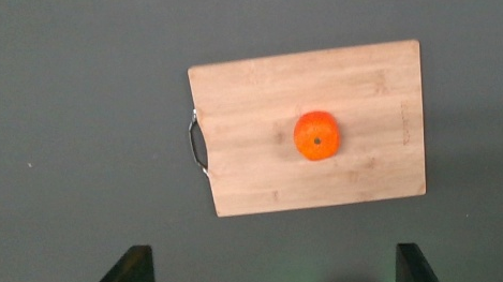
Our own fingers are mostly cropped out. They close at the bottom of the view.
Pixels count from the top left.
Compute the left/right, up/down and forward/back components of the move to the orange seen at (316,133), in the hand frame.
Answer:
right by 29 mm; up by 1 mm; forward by 396 mm
